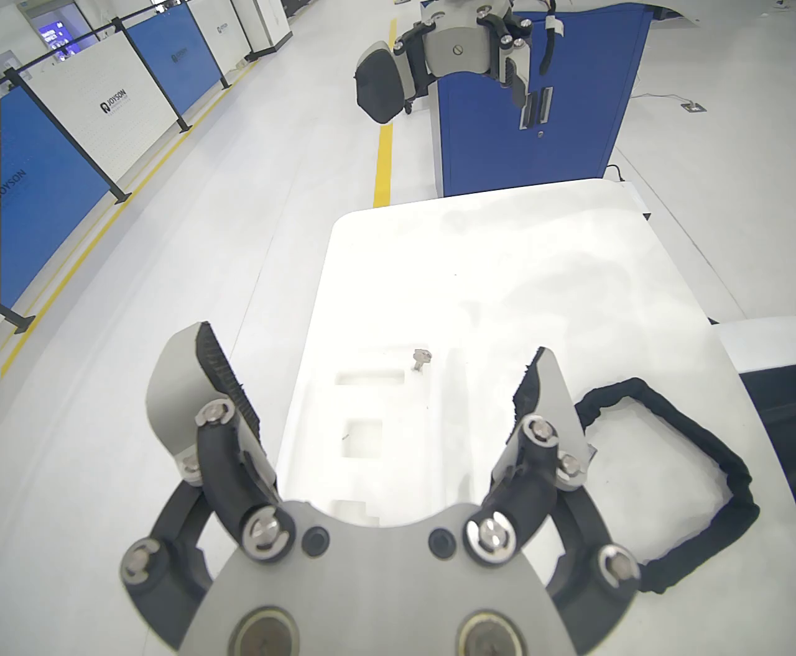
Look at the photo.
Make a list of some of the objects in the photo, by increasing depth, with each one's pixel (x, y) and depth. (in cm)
small metal key: [421, 356], 41.4 cm
blue metal cabinet: [591, 73], 84.2 cm
white barrier panel: [103, 94], 245.7 cm
blue barrier panel: [170, 41], 312.1 cm
white barrier panel: [217, 22], 381.1 cm

